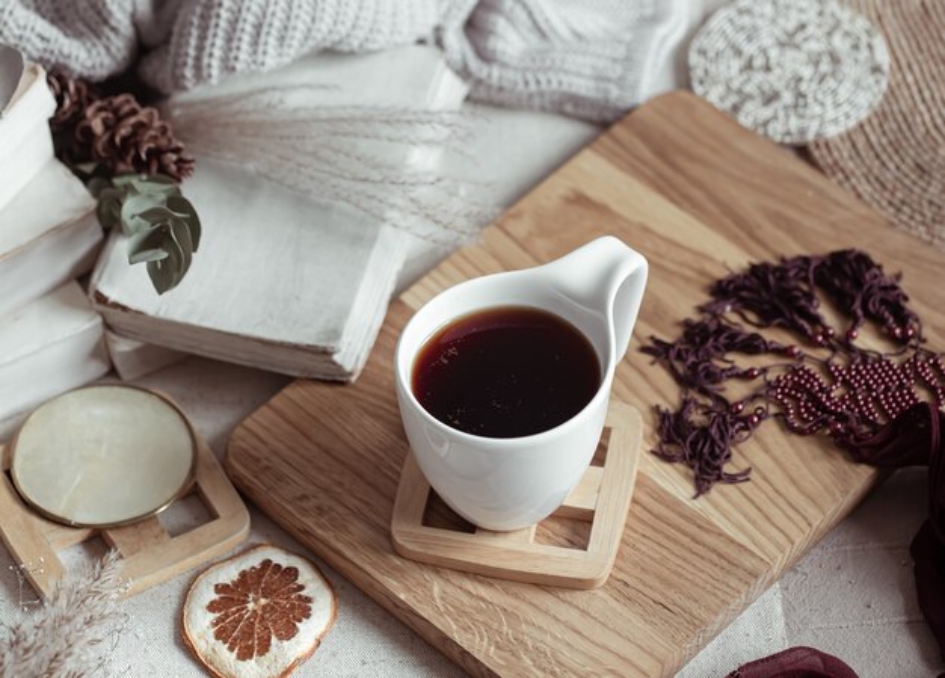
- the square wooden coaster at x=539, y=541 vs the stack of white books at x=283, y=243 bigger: stack of white books
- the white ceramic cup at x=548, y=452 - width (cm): 9.0
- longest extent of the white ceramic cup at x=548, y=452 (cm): 12.6
